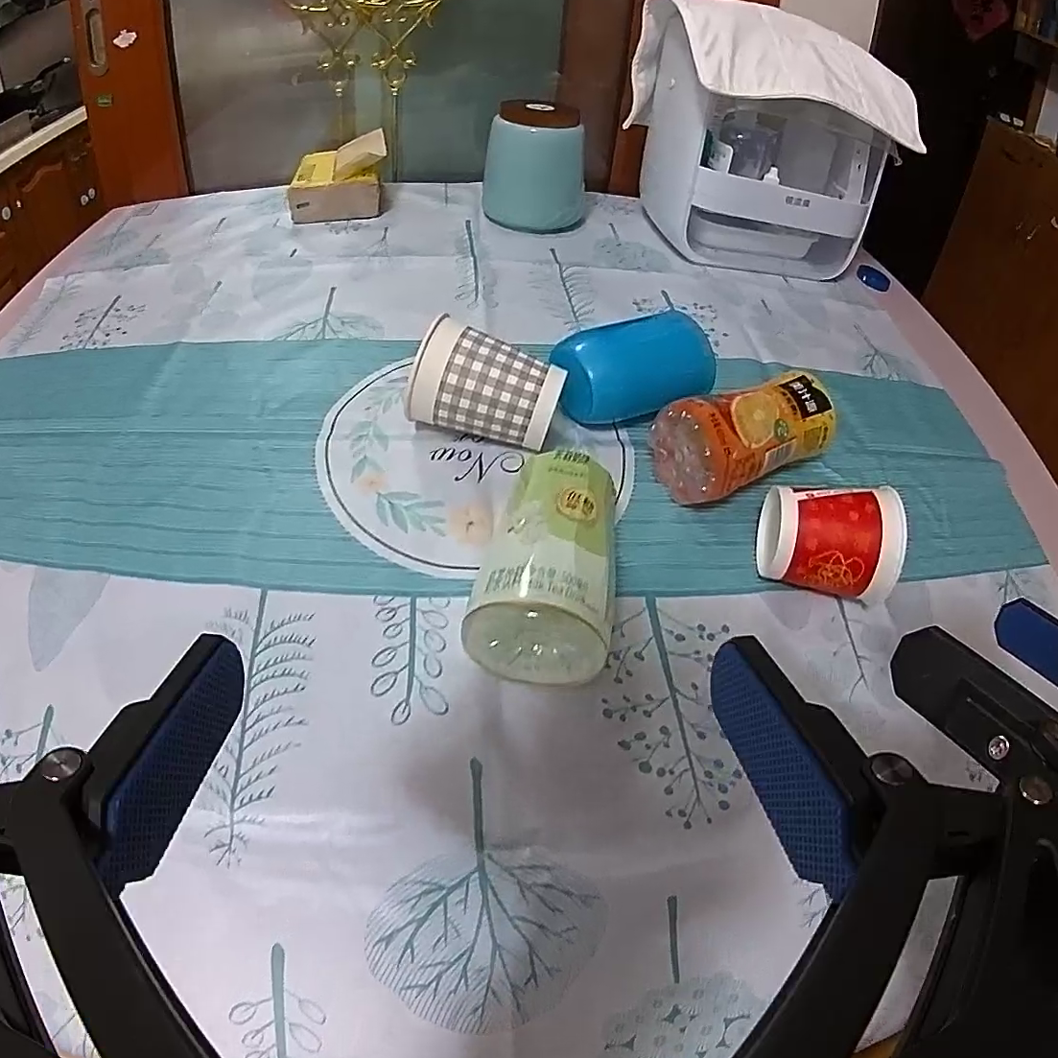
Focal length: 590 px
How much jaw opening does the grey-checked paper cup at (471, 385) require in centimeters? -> approx. 5.8 centimeters
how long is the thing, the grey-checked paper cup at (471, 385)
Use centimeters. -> approx. 8.6 centimeters
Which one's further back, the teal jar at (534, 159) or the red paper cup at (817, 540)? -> the teal jar
